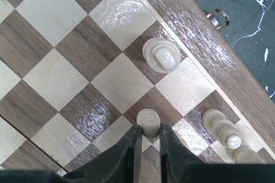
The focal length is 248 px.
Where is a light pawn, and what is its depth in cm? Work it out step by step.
Position in the image: (148, 118)
Endpoints: (141, 110), (157, 135)
Span in the image = sqrt((157 - 141)^2 + (135 - 110)^2) = 30 px
True span ≈ 2.0 cm
Distance from the camera = focal length * true span / span in the image = 248 * 2.0 / 30 = 16.5 cm
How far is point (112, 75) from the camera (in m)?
0.162
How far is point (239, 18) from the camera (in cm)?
18.5
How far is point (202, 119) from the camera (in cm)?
17.5
